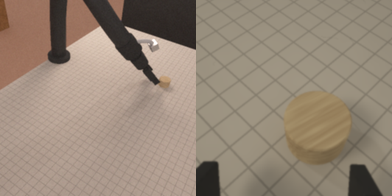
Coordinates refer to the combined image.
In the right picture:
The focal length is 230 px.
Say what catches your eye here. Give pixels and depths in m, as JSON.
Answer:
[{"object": "cylinder", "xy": [317, 127], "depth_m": 0.133}]

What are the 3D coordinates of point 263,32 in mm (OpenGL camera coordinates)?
(-27, 58, -217)

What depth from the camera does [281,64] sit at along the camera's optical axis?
0.640 ft

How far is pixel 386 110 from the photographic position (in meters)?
0.168

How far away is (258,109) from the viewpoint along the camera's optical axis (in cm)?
17.2

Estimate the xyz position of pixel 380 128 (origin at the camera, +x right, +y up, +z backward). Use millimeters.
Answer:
(62, -22, -160)

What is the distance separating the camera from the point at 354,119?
16.5cm

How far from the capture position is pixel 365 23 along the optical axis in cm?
22.1

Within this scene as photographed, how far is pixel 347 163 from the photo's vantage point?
0.147 m

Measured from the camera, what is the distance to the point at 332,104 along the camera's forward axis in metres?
0.141

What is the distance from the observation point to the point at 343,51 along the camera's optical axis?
7.93 inches
